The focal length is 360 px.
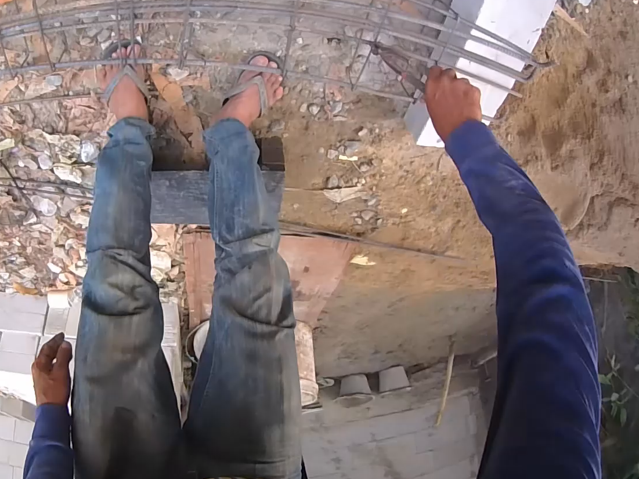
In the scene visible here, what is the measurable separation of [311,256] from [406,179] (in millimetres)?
417

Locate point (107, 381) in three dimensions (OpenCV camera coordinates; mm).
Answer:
(-282, 203, 402)

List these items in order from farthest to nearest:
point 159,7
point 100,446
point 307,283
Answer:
point 307,283, point 159,7, point 100,446

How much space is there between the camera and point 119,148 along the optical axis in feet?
2.04

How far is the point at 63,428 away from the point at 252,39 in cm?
79.5

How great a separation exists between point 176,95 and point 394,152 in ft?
2.03

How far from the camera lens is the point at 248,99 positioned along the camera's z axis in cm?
71.8

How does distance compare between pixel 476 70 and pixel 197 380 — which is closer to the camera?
pixel 197 380

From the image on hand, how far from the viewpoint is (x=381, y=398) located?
2295 millimetres

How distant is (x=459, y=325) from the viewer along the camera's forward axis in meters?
1.88

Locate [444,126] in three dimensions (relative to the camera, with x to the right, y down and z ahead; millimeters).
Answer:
(191, -160, 483)

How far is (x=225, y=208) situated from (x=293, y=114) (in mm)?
332

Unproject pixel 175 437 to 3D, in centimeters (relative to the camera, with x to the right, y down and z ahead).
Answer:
(-20.0, 30.5, 44.8)

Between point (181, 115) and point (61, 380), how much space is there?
0.65 m

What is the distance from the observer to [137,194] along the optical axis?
24.21 inches

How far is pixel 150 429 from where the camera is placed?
415 mm

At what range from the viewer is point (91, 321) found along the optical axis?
1.471 feet

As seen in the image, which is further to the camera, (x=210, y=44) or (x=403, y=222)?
(x=403, y=222)

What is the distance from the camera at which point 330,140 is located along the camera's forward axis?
93.0 cm

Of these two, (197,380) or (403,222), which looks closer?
(197,380)

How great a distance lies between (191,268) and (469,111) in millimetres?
1040

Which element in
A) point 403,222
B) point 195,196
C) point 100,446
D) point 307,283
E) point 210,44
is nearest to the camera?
point 100,446

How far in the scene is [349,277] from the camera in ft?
4.50
